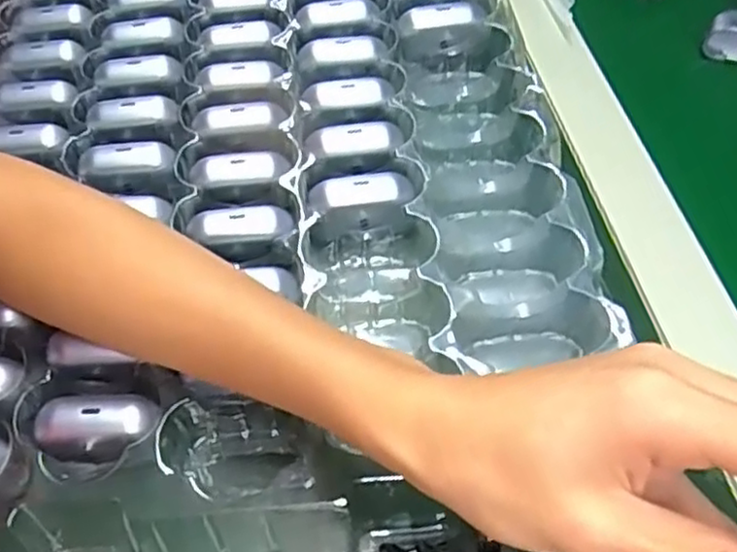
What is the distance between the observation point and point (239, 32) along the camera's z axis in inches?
17.89

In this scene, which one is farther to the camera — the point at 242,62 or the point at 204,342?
the point at 242,62

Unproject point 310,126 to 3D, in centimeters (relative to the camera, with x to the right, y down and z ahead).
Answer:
(-3.4, -8.7, 40.6)

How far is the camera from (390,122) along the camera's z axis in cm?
41.5

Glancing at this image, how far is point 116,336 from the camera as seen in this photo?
0.299 meters

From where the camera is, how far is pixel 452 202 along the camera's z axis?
41.0 cm

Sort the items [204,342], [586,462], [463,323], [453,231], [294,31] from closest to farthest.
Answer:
[586,462], [204,342], [463,323], [453,231], [294,31]

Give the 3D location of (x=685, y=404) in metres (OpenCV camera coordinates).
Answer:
(0.084, 0.034, 0.203)

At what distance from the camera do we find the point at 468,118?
44.9 cm

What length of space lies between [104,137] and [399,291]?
0.199 meters

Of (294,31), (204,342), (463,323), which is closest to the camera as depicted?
(204,342)

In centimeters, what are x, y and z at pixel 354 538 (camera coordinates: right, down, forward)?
(-0.7, 11.3, 31.3)

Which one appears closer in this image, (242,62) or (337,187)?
(337,187)

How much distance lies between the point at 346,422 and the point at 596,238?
169 millimetres

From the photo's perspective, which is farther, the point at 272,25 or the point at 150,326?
the point at 272,25

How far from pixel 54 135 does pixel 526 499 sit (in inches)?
13.11

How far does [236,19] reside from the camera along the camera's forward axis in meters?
0.463

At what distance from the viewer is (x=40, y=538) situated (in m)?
0.300

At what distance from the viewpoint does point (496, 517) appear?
0.230m

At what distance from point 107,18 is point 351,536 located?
1.217ft

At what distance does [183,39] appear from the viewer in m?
0.452

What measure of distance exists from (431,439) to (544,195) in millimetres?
199

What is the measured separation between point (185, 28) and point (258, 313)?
270 mm
